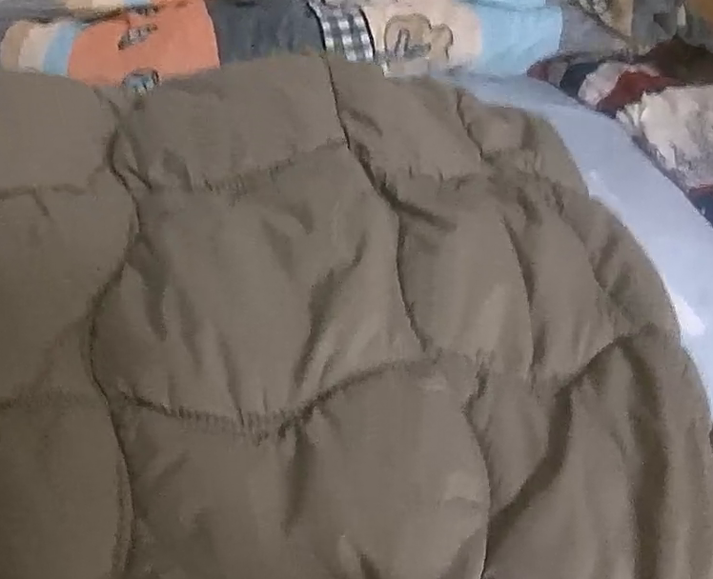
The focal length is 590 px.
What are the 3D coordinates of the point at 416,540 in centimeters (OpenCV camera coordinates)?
(1.5, 5.8, 12.9)

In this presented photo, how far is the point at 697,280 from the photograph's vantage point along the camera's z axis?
40.5cm

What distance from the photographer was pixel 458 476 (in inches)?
5.66

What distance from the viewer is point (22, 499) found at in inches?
4.64

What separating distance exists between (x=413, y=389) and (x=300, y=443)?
3.8 cm

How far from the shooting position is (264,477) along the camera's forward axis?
13.4cm

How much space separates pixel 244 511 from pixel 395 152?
0.160 metres

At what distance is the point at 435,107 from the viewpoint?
0.272 m

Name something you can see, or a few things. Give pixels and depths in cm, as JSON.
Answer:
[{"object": "patchwork quilt", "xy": [254, 18], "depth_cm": 61.3}]

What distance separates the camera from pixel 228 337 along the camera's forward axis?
0.160 m

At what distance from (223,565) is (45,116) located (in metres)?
0.196

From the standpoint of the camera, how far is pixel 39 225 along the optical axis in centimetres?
17.7

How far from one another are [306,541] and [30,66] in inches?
26.10

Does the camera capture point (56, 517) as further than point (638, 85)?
No

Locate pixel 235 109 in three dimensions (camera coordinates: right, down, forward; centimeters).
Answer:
(-4.6, -7.6, 23.3)

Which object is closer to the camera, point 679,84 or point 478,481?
point 478,481

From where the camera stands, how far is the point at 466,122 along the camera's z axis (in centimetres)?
27.5

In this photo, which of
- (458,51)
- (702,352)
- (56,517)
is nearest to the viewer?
(56,517)
